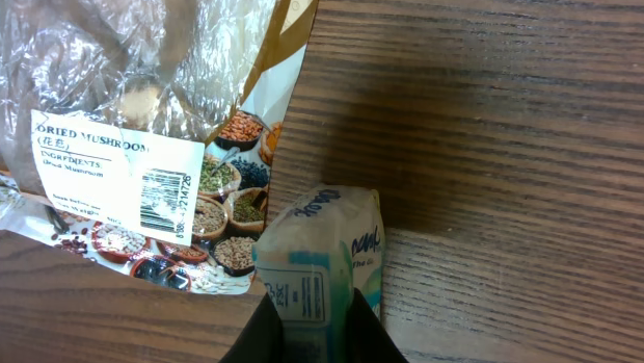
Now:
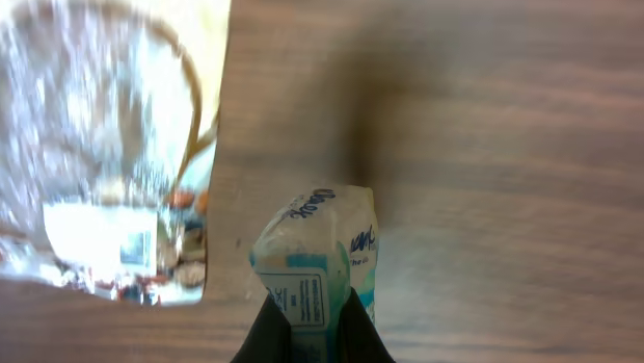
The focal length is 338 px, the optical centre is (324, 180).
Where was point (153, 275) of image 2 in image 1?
[185, 248]
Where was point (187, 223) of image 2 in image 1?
[245, 174]
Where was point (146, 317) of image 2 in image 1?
[166, 310]
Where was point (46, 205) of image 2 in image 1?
[36, 112]
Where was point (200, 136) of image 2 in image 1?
[285, 34]
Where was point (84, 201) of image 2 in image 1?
[96, 115]
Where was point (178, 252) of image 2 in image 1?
[226, 218]
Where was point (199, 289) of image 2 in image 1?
[247, 278]
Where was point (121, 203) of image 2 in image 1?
[151, 127]
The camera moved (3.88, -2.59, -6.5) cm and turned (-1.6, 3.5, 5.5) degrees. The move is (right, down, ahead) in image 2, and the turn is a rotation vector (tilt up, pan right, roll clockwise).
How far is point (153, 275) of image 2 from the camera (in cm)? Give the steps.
In image 1: (185, 248)
Lens distortion: small
Corrected for the turn = (185, 248) rotated by (1.6, -3.5, -5.5) degrees = (168, 254)
Shift in y = 254 - 275 = -21 px
Pixels from centre = 254 - 180 = 74 px
Depth = (focal length · move down - pixels from centre · move ahead) / shift = (338 · (-2.59) - 74 · (-6.5)) / (-21) = (-875.42 - (-481)) / (-21) = -394.42 / (-21) = 18.8 cm
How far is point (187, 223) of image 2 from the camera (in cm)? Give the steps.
In image 1: (245, 174)
Lens distortion: small
Corrected for the turn = (245, 174) rotated by (1.6, -3.5, -5.5) degrees = (222, 173)
Shift in y = 173 - 223 = -50 px
Pixels from centre = 173 - 180 = -7 px
Depth = (focal length · move down - pixels from centre · move ahead) / shift = (338 · (-2.59) - (-7) · (-6.5)) / (-50) = (-875.42 - 45.5) / (-50) = -920.92 / (-50) = 18.4 cm
